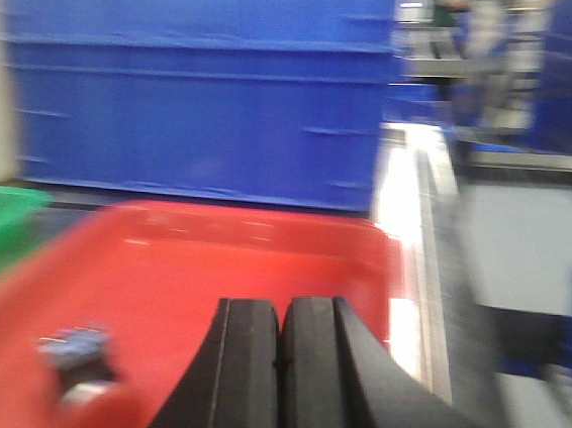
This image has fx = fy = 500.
Q1. Which one is more in the foreground, the spot at (305, 351) or the spot at (449, 401)?
A1. It looks like the spot at (305, 351) is nearer.

Q2. Which is closest to the camera between the spot at (286, 351) and the spot at (210, 275)?
A2. It's the spot at (286, 351).

Q3. Let me know the depth of the spot at (369, 51). Roughly is fine.
A3. Estimated at 0.45 metres.

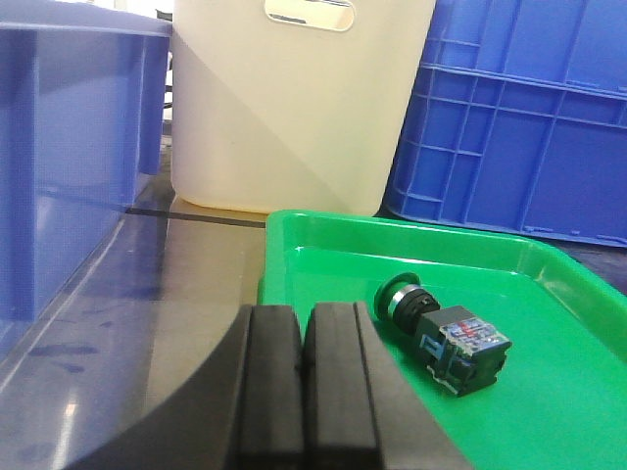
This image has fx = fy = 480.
Q4. Which one is more in the foreground, the spot at (512, 363) or the spot at (353, 397)?
A4. It looks like the spot at (353, 397) is nearer.

Q5. Which is closest to the camera between the spot at (502, 51) and the spot at (553, 289)?
A5. It's the spot at (553, 289).

Q6. Let me know the depth of the spot at (72, 204). Roughly is fine.
A6. Estimated at 0.29 metres.

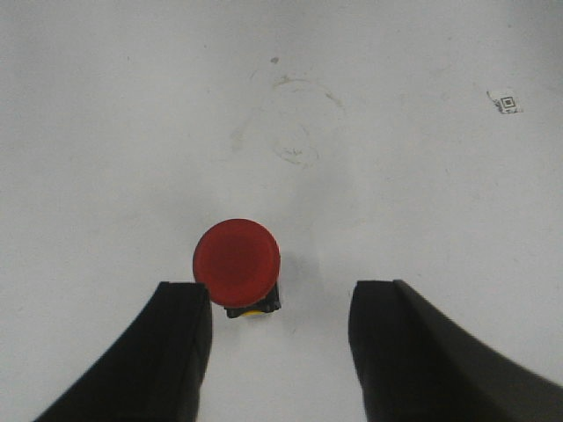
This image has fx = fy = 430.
Q7. Let me know the depth of the spot at (541, 86). Roughly is fine.
A7. Estimated at 0.29 metres.

